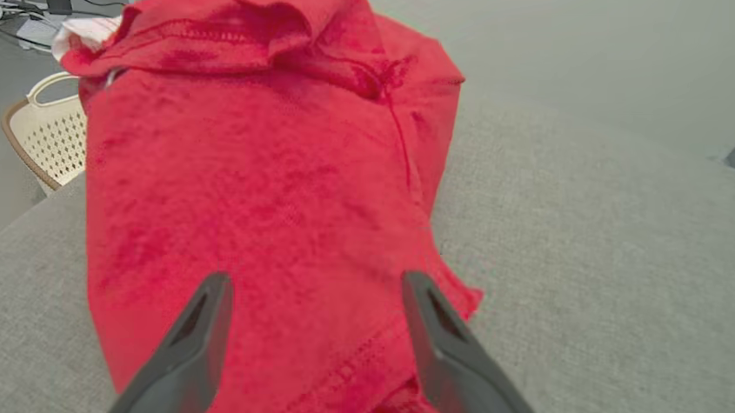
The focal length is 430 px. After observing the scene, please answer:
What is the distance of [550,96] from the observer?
69.8 centimetres

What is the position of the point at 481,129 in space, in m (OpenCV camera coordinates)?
(0.074, -0.049, 0.290)

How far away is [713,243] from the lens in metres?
0.247

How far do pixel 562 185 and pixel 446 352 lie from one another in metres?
0.209

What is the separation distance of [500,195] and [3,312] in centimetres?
23.6

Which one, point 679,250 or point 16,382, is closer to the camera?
point 16,382

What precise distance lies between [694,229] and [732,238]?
23 mm

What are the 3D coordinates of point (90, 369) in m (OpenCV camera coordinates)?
(-0.097, 0.057, 0.135)

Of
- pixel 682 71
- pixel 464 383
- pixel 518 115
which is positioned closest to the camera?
pixel 464 383

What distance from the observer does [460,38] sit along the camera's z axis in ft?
2.279

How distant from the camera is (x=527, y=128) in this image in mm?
307

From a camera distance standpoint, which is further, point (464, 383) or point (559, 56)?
point (559, 56)

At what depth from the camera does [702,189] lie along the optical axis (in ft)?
0.958

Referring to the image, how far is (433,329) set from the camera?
0.281ft

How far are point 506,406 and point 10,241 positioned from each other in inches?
8.12

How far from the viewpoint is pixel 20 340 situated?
13.8 centimetres

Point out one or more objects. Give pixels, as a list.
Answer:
- red garment (267,182)

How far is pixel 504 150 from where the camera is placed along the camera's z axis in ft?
0.909
